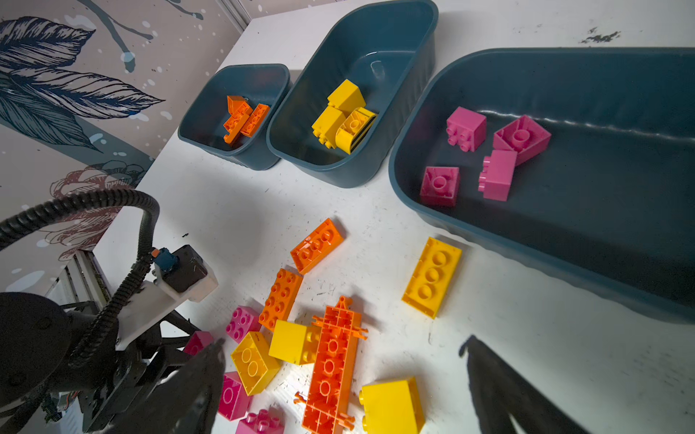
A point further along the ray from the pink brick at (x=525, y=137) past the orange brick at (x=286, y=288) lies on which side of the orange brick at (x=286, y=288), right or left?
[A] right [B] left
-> B
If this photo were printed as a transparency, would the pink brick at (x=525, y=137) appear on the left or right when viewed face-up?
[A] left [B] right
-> B
